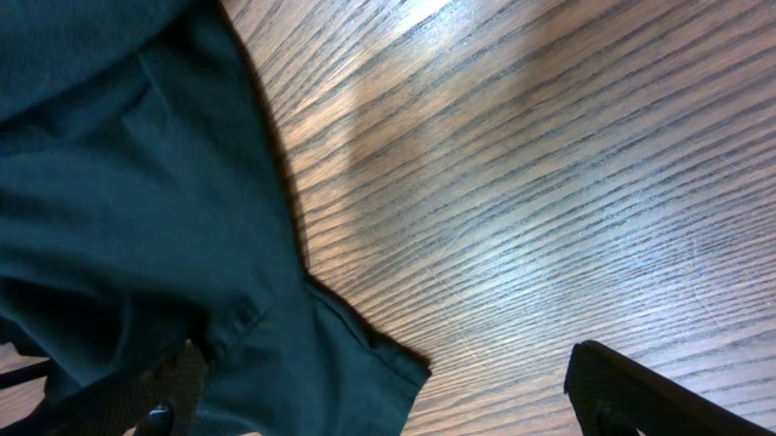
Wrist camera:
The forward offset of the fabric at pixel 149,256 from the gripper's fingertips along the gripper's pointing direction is 9.7 centimetres.
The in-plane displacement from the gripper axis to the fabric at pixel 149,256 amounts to 11.8 centimetres left and 2.8 centimetres down.
